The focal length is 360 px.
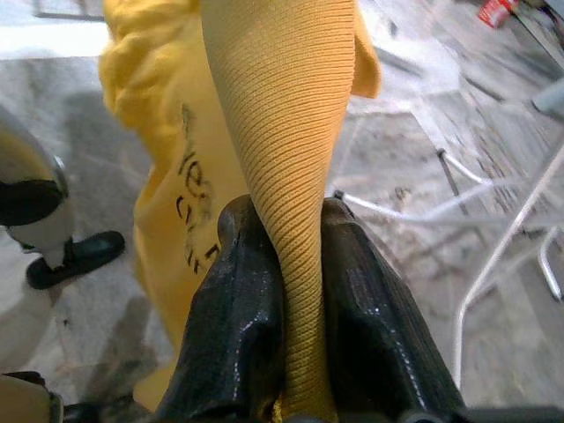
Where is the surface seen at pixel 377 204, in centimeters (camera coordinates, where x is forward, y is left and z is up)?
(103.1, -28.2, 1.0)

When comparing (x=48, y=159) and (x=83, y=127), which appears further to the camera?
(x=83, y=127)

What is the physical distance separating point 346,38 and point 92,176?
0.882 m

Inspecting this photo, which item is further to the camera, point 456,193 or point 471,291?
point 456,193

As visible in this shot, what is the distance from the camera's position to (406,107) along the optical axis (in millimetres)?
1261

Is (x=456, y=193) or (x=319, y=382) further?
(x=456, y=193)

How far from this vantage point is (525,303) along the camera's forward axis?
1.004m

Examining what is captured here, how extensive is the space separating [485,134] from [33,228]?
4.667 feet

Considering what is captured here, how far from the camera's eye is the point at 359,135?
1132mm

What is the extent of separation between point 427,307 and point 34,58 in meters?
1.206

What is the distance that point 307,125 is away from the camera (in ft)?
0.233

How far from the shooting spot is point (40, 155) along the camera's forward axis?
45.0 cm

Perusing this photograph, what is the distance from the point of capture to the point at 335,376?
60mm

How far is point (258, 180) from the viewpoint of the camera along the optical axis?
68 millimetres

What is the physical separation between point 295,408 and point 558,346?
1.233 meters

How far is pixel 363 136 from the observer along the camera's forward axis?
3.724 ft

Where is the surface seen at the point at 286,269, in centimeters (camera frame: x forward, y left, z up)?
(6.2, -0.1, -1.1)
